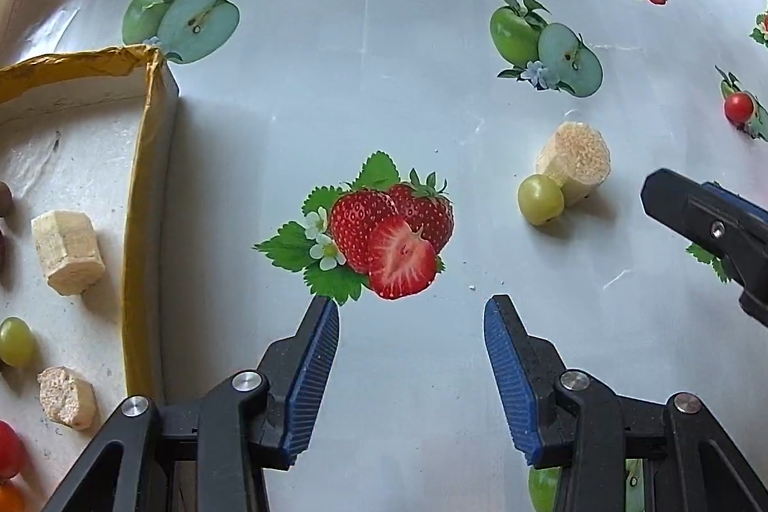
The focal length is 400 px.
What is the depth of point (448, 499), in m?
0.143
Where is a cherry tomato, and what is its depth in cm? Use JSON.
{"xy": [739, 107], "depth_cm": 25.8}
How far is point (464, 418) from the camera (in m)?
0.160
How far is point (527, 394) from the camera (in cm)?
7.2
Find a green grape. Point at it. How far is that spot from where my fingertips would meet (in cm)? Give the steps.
Where the fingertips would meet: pixel (409, 307), depth: about 13.1 cm
Green grape: pixel (540, 199), depth: about 19.2 cm
Forward = object depth - fingertip depth = 19.2 - 13.1 = 6.1 cm
Right of the fingertips: about 6.6 cm
Down from the fingertips: about -3.7 cm
Total distance = sqrt(forward^2 + right^2 + down^2) = sqrt(6.1^2 + 6.6^2 + (-3.7)^2) = 9.7 cm
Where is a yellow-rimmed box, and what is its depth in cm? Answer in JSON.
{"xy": [139, 193], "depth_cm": 13.7}
